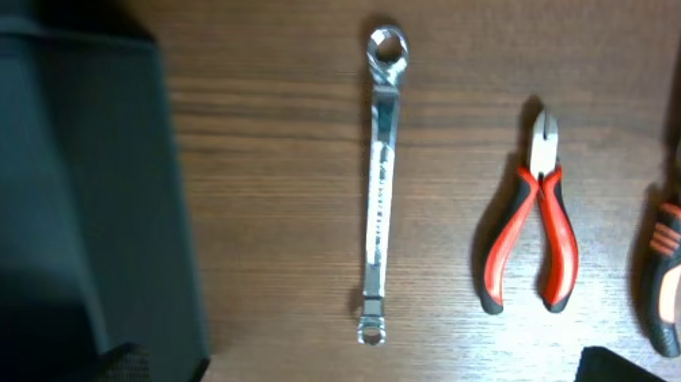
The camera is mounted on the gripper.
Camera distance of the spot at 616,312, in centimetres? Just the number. 24.3
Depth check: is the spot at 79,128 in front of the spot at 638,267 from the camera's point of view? Yes.
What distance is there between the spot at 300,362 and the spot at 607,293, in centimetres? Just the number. 18.3
